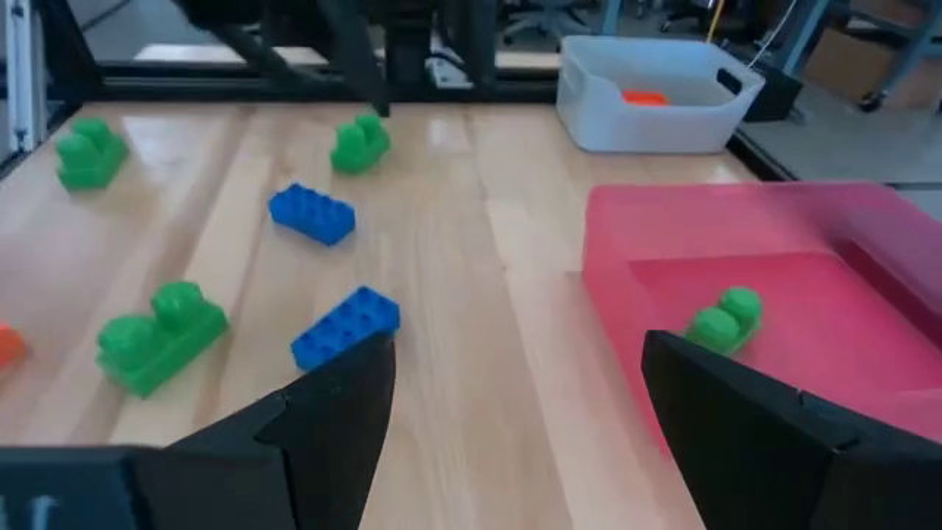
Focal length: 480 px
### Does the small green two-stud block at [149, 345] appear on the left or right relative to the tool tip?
Left.

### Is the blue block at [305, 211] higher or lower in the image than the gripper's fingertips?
Higher.

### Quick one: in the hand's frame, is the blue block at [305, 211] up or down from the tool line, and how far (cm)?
Down: 3.1 centimetres.

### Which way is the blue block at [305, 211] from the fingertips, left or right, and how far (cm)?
Left: 13.8 centimetres.

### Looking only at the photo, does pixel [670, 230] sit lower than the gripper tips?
No.

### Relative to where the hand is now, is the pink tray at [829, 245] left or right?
Right.

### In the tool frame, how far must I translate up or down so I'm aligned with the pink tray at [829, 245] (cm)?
Down: 6.4 centimetres.

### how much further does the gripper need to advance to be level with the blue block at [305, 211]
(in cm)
Approx. 25.9 centimetres.

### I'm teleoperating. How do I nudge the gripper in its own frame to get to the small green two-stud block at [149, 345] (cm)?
Left: 18.4 centimetres; down: 7.3 centimetres; forward: 12.8 centimetres.

